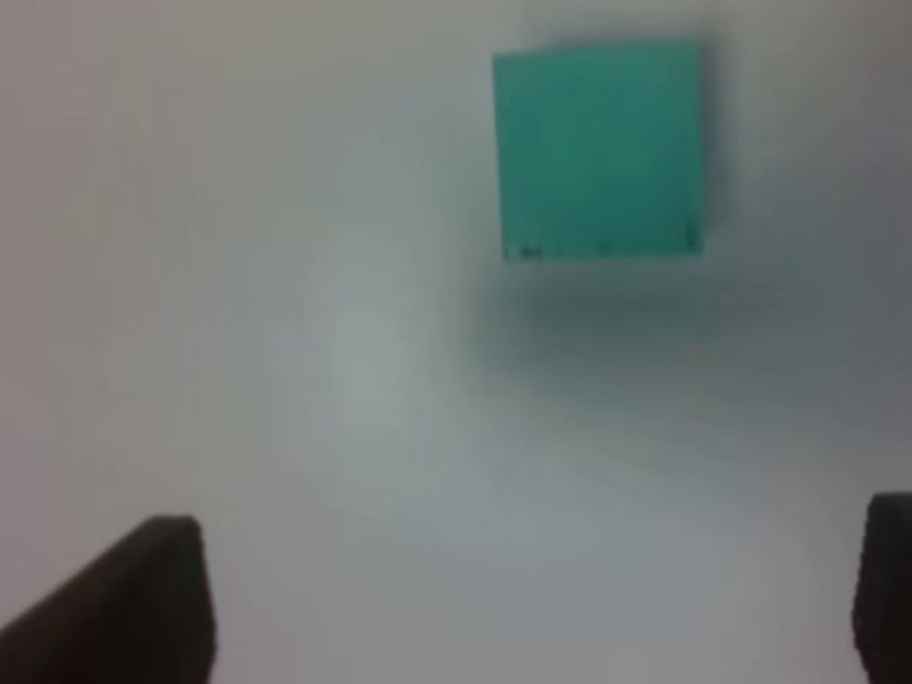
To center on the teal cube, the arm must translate right.
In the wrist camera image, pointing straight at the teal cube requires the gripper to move up.
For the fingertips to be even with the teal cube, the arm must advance 8 centimeters.
